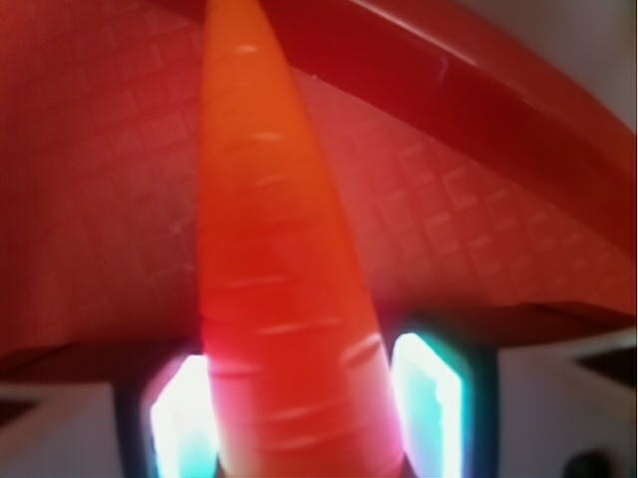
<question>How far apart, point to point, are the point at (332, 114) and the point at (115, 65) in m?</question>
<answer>0.047 m</answer>
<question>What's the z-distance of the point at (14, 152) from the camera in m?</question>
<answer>0.062 m</answer>
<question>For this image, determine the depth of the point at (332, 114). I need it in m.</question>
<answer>0.067 m</answer>
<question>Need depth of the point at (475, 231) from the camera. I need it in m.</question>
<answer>0.074 m</answer>
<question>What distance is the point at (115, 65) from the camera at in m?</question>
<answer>0.065 m</answer>
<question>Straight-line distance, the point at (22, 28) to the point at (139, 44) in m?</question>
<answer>0.027 m</answer>
